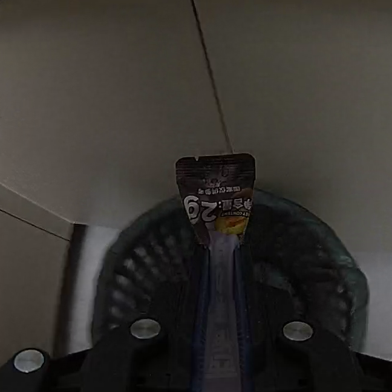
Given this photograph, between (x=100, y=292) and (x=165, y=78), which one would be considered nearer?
(x=165, y=78)

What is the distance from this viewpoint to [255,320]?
8.3 cm

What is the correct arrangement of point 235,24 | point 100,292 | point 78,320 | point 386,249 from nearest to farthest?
point 235,24
point 100,292
point 386,249
point 78,320

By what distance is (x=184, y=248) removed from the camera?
18.19 inches

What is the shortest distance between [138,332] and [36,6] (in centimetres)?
18.3

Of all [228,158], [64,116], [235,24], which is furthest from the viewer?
[64,116]

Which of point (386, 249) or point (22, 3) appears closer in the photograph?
point (22, 3)

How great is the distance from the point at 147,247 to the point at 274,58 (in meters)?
0.272

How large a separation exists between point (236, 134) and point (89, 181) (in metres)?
0.262

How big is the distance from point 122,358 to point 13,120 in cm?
32.4

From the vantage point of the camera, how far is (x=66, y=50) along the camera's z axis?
21.5 centimetres

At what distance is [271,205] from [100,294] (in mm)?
200

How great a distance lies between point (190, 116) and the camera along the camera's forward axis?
0.895 feet

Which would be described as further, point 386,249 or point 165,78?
point 386,249

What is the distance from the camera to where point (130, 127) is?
30.8cm

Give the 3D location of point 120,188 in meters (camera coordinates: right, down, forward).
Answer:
(-0.099, -0.009, 0.491)

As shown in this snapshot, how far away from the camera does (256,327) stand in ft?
0.264

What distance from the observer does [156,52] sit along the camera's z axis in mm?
207

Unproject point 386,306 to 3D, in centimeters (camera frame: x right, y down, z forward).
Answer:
(43.0, 26.2, 75.4)

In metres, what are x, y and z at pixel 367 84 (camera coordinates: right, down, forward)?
(0.100, -0.065, 0.196)

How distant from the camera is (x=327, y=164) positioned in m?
0.311

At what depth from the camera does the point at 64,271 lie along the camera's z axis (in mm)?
858

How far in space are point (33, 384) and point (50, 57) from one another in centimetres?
21.7
